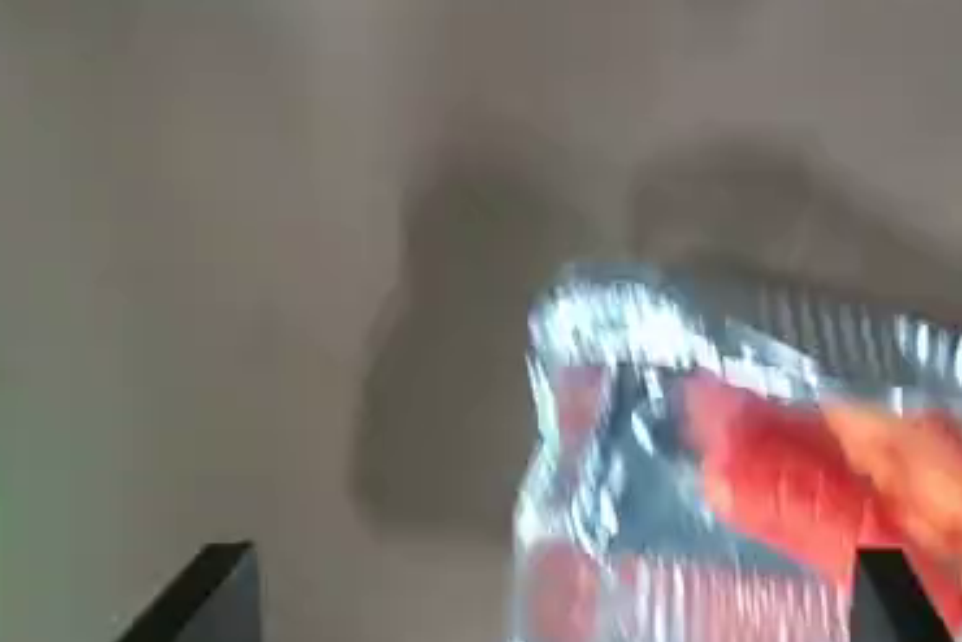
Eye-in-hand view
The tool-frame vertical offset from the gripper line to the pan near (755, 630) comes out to 8.9 cm down.
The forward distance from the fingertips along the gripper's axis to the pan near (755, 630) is 14.2 cm.
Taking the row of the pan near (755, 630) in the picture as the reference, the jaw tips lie above it.
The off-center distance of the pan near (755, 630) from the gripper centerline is 4.9 cm to the right.
